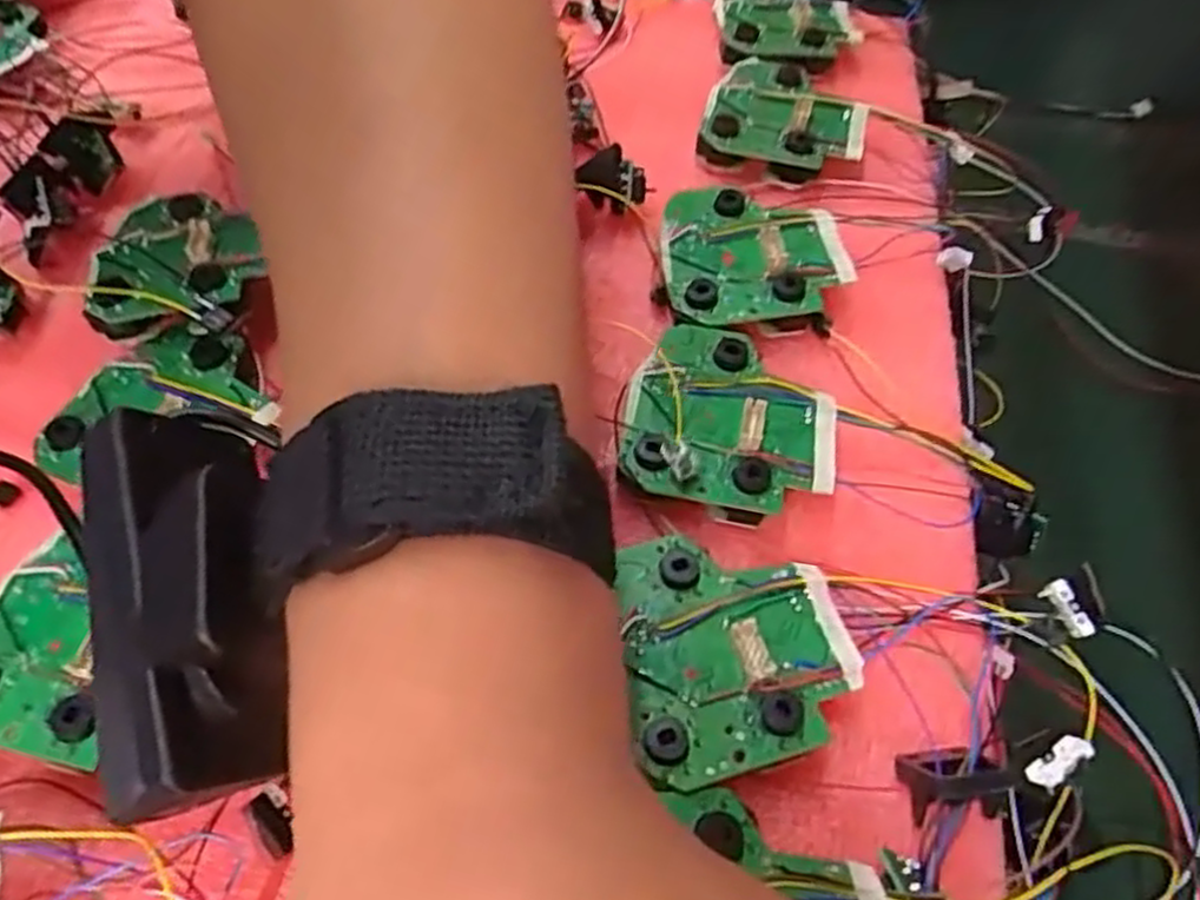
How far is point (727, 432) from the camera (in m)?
0.21
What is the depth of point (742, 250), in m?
0.24
